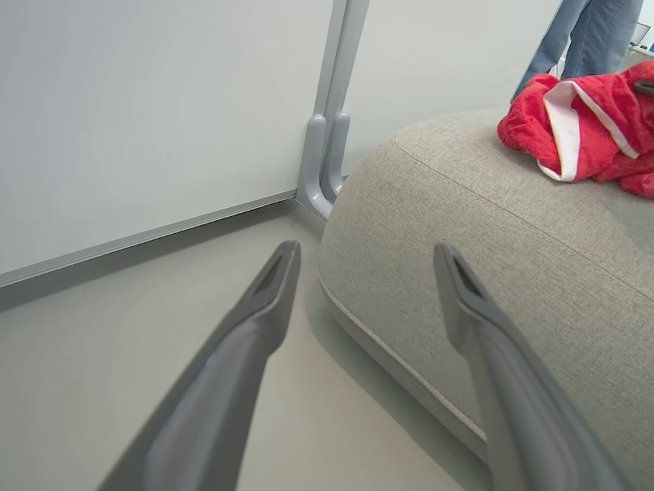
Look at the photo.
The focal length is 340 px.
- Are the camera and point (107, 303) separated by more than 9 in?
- yes
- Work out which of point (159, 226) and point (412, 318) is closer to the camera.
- point (412, 318)
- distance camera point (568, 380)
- 10.0 in
